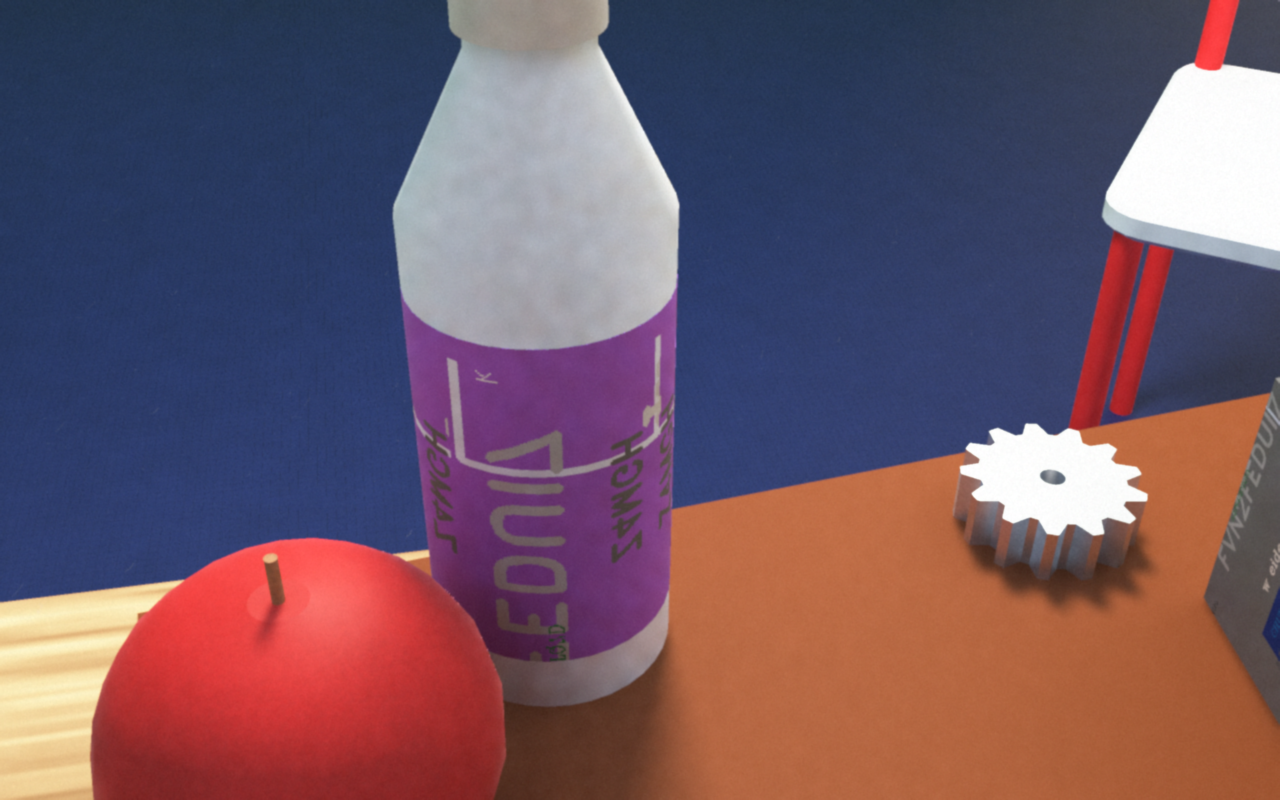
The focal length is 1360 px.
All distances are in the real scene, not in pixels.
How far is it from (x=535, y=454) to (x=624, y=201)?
0.056 meters

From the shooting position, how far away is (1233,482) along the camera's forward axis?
1.292 ft

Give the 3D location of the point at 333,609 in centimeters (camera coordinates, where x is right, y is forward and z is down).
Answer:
(-5.6, 24.6, 3.8)

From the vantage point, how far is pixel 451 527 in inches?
11.83

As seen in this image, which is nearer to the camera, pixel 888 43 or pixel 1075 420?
pixel 1075 420

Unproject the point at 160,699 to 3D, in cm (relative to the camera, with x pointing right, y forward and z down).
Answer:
(-8.3, 23.5, 5.2)

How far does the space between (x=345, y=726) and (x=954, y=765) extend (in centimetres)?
14.6

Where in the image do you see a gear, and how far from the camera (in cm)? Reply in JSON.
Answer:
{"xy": [1049, 502], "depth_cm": 36.1}

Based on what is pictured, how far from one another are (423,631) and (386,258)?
186.9cm

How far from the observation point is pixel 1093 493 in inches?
14.34

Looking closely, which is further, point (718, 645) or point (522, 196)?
point (718, 645)

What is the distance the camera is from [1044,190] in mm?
2275

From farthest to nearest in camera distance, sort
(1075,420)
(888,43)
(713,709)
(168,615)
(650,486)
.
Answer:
(888,43), (1075,420), (713,709), (650,486), (168,615)

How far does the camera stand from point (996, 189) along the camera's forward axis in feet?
7.472

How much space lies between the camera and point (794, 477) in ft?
5.346

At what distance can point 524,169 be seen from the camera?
25.2 cm

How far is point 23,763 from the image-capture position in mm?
307

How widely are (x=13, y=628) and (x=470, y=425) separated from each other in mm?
148
